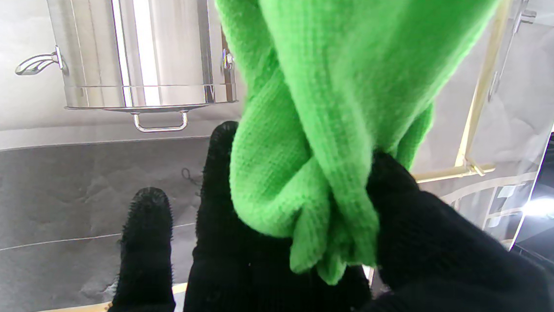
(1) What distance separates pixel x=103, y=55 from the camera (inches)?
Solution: 17.3 inches
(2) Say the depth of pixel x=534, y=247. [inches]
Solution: 120.9 inches
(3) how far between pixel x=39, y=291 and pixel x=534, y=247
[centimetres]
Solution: 442.4 centimetres
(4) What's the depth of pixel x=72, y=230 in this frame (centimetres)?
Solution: 47.0 centimetres
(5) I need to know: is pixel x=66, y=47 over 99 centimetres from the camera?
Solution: no
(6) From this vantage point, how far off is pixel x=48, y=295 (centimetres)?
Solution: 47.3 centimetres
